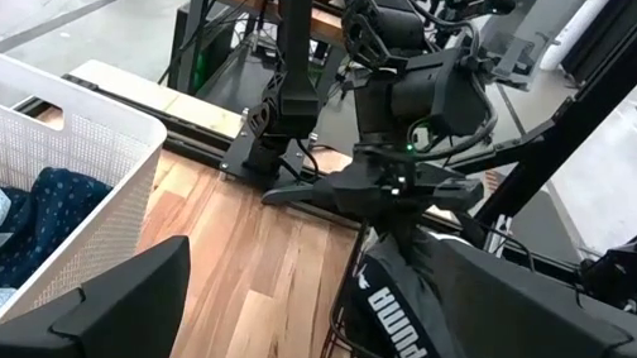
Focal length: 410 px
What forward advance puts the fingertips level with the navy dotted cloth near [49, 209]? Use cm.
Answer:
21.4
Would a move to the left bring the gripper in line with the navy dotted cloth? Return a boolean.
Answer:
true
